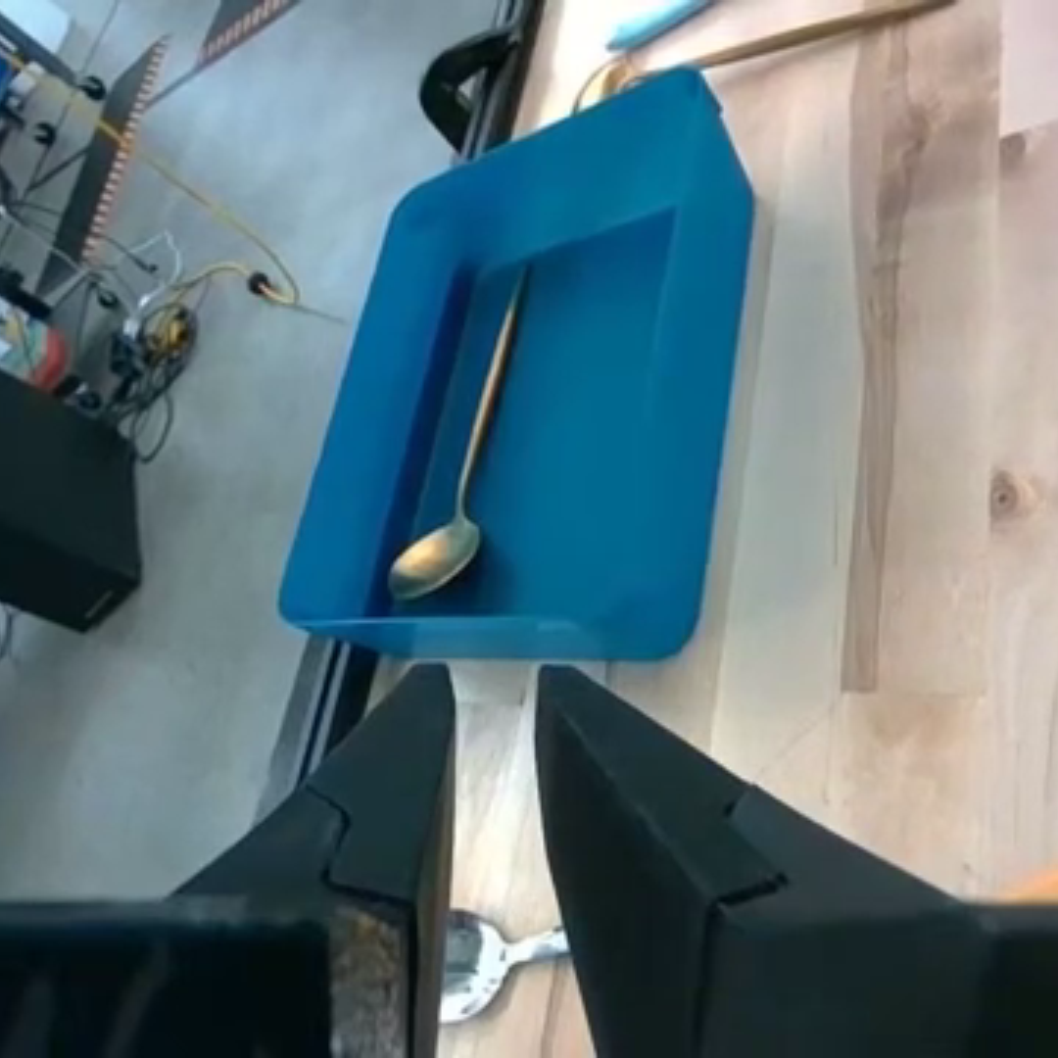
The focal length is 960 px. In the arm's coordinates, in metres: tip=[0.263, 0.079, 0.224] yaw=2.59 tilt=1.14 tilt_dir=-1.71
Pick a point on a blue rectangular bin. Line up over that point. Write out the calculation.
Blue rectangular bin: pixel (606, 204)
Going straight down, the gripper lands at: (1021, 1004)
Gap right in the picture ≈ -0.055 m
Gap up in the picture ≈ 0.371 m
Picture right, in the arm's axes = (cos(yaw), sin(yaw)) = (cos(2.59), sin(2.59)) = (-0.852, 0.524)
Picture up, in the arm's axes = (-sin(yaw), cos(yaw)) = (-0.524, -0.852)
Move = gap right × picture right + gap up × picture up = -0.055 × (-0.852, 0.524) + 0.371 × (-0.524, -0.852) = (-0.148, -0.345) m
Target = tip + move = (0.263, 0.079) + (-0.148, -0.345) = (0.115, -0.266) m
Distance to move = √((-0.148)² + (-0.345)²) = 0.375 m
Lined up to begin with (within 0.02 m)? 0.375 ≥ 0.02, so no
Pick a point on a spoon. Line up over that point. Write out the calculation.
Spoon: pixel (442, 553)
Going straight down, the gripper lands at: (1021, 1004)
Gap right in the picture ≈ -0.168 m
Gap up in the picture ≈ 0.208 m
Picture right, in the arm's axes = (cos(yaw), sin(yaw)) = (cos(2.59), sin(2.59)) = (-0.852, 0.524)
Picture up, in the arm's axes = (-sin(yaw), cos(yaw)) = (-0.524, -0.852)
Move = gap right × picture right + gap up × picture up = -0.168 × (-0.852, 0.524) + 0.208 × (-0.524, -0.852) = (0.034, -0.265) m
Target = tip + move = (0.263, 0.079) + (0.034, -0.265) = (0.297, -0.186) m
Distance to move = √(0.034² + (-0.265)²) = 0.267 m
Lined up to begin with (within 0.02 m)? 0.267 ≥ 0.02, so no
